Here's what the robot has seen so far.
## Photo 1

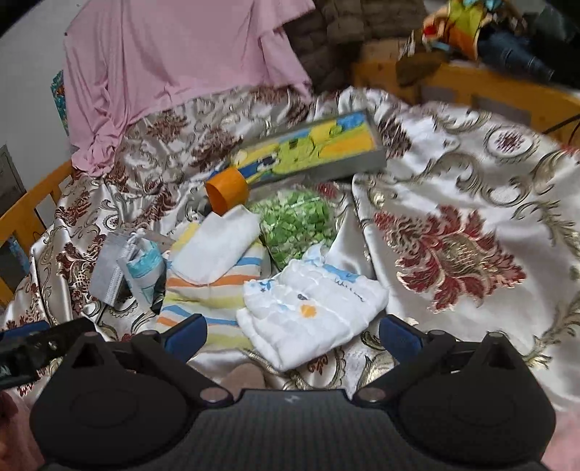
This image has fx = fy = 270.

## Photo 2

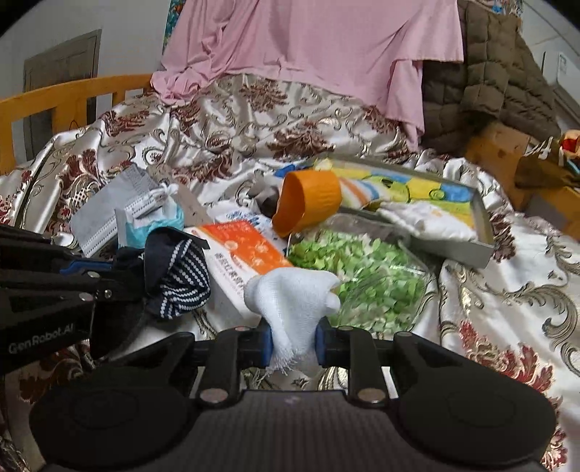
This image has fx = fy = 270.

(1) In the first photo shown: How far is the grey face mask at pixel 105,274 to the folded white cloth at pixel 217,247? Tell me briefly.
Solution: 163 mm or so.
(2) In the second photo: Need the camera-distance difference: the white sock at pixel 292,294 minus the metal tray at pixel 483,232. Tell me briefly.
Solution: I'd say -218 mm.
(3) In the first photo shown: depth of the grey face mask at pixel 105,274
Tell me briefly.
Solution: Estimated at 285 mm.
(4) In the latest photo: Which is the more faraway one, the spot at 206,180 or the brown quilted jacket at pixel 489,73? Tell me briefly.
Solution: The brown quilted jacket at pixel 489,73, it's more distant.
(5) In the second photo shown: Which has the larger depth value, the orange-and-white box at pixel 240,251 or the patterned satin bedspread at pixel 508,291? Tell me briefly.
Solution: It's the patterned satin bedspread.
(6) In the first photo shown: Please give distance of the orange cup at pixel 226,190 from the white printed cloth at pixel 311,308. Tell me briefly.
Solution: Looks like 195 mm.
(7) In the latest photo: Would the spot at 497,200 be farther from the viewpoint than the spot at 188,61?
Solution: no
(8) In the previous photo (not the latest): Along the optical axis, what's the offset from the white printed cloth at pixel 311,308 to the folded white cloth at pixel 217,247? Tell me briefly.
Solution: by 66 mm
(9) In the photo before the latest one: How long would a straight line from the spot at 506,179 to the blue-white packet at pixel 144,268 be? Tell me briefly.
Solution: ~472 mm
